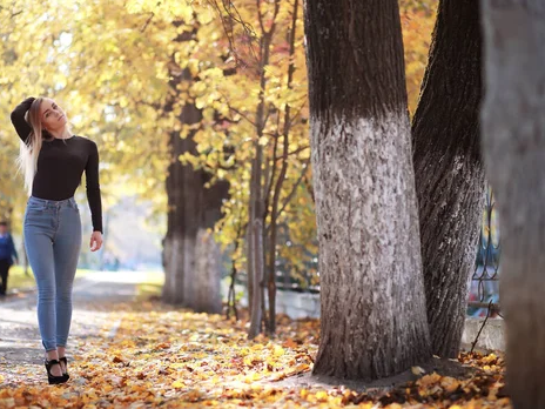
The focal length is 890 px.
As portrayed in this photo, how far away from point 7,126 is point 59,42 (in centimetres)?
656

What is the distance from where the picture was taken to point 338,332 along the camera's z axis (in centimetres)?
588

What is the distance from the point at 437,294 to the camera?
6426mm

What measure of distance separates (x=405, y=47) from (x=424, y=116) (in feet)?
17.5

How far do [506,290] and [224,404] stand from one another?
2.40 m

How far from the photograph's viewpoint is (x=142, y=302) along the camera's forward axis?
25.1 metres

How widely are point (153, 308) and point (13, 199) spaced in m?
10.3

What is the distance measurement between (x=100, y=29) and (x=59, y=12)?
67cm

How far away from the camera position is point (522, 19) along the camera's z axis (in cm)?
359

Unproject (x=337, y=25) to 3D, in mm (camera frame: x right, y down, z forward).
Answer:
(422, -1160, 5779)

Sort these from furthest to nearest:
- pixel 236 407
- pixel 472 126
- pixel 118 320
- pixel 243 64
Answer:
pixel 118 320, pixel 243 64, pixel 472 126, pixel 236 407

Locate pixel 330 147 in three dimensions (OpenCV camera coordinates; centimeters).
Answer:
(38, -37, 581)

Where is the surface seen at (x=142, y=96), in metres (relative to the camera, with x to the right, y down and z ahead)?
(-2.83, -2.34, 19.39)

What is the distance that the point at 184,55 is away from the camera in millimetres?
14238

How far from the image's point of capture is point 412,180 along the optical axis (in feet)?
19.3

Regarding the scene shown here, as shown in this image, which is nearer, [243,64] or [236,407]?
[236,407]

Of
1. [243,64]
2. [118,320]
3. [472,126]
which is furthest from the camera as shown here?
[118,320]

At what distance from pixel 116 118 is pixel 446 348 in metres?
16.0

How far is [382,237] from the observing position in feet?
18.6

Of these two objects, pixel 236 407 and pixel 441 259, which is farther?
pixel 441 259

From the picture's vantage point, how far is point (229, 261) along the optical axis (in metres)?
28.0

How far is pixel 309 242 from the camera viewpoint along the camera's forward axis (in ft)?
59.7

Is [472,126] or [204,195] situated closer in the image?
[472,126]
